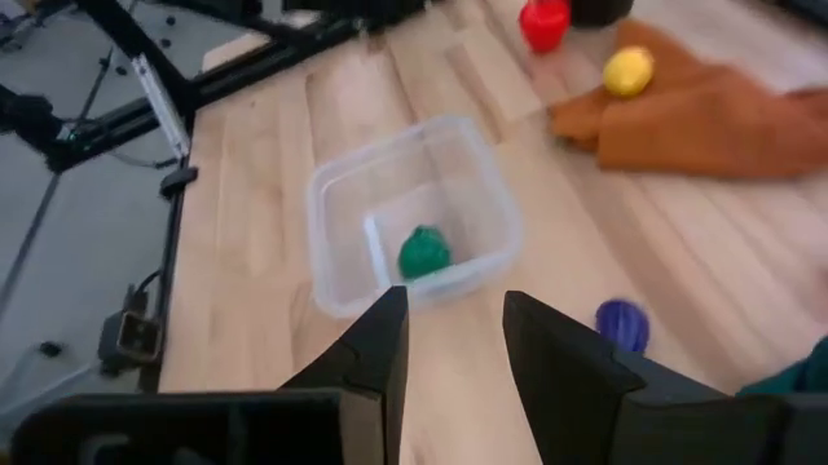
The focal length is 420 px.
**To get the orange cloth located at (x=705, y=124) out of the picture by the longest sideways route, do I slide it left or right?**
Left

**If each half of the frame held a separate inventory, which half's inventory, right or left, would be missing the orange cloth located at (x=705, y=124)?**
Left

